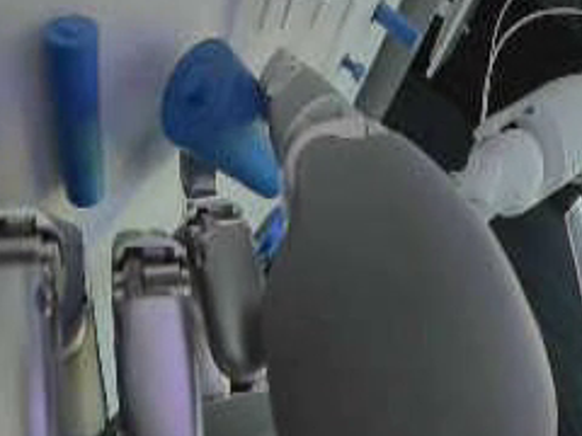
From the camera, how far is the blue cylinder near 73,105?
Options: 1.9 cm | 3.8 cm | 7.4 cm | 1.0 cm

7.4 cm

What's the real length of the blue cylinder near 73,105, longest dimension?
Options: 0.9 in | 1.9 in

1.9 in

